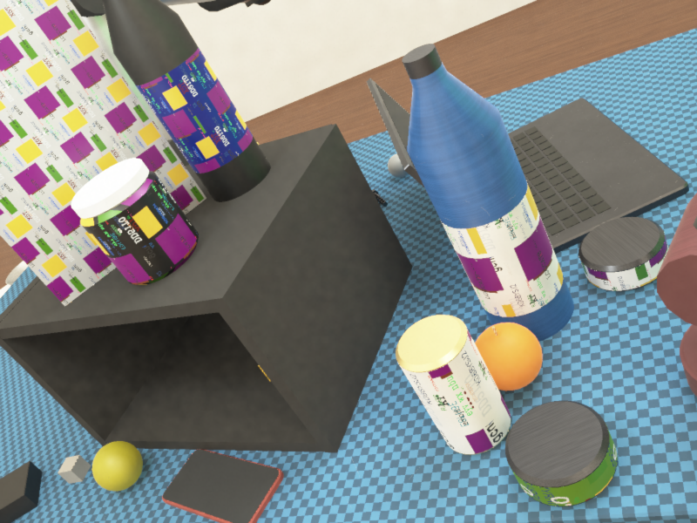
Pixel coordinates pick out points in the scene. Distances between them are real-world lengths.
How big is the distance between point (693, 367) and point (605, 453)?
0.102 meters

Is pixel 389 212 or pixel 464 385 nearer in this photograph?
pixel 464 385

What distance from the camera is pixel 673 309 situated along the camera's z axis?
0.519 m

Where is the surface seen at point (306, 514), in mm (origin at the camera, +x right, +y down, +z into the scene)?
(-41, 244, 676)

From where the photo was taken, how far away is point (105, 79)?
28.26 inches

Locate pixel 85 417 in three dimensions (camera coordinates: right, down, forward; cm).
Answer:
(-33.1, 19.6, 88.4)

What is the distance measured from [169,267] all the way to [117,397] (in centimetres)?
32.5

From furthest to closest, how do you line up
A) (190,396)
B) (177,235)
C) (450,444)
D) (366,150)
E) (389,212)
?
(366,150) > (389,212) > (190,396) > (177,235) > (450,444)

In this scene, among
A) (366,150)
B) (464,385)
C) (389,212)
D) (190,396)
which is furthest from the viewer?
(366,150)

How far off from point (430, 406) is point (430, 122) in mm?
245

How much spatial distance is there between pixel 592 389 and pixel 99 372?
1.999ft

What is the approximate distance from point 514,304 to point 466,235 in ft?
0.304

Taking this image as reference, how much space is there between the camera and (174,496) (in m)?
0.770

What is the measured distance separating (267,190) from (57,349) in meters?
0.349

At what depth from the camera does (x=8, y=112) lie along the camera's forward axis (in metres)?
0.679

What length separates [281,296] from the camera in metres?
0.678

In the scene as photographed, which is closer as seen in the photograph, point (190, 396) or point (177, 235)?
point (177, 235)

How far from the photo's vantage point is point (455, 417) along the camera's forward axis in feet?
1.991

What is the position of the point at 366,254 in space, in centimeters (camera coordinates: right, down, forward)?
(2.1, -0.9, 82.1)

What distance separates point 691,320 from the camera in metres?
0.516

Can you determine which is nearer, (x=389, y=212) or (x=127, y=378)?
(x=127, y=378)

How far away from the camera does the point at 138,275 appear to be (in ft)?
2.251

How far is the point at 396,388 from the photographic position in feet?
2.472
